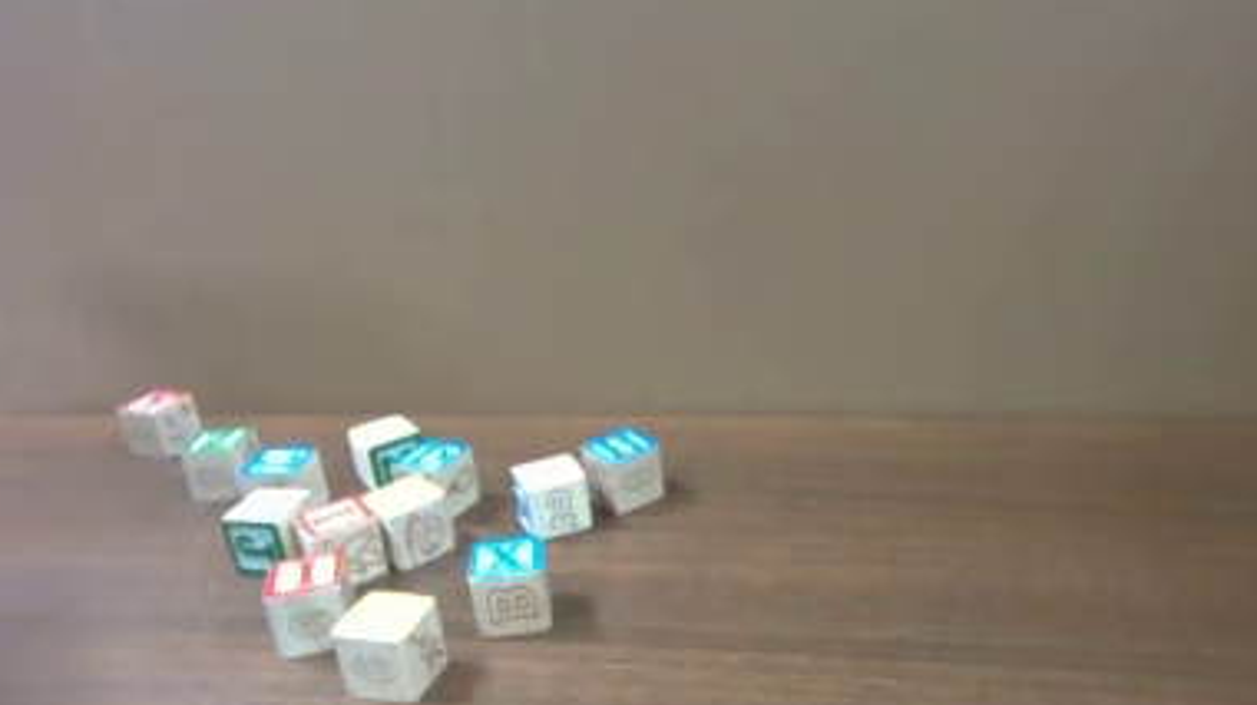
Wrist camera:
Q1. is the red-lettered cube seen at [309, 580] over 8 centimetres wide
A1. no

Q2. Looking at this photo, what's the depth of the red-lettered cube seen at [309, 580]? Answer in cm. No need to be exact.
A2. around 44 centimetres

